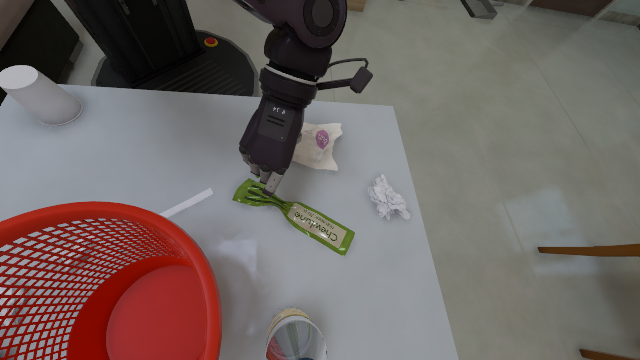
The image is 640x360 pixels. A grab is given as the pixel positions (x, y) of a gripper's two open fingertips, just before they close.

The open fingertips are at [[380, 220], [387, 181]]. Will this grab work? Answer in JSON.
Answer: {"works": false, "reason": "slips"}

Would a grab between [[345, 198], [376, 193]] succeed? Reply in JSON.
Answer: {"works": false, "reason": "finger_hits_object"}

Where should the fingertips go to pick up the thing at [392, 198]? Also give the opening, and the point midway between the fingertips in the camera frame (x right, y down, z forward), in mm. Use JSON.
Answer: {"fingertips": [[370, 205], [399, 192]], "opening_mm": 75, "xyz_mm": [136, 39, 475]}

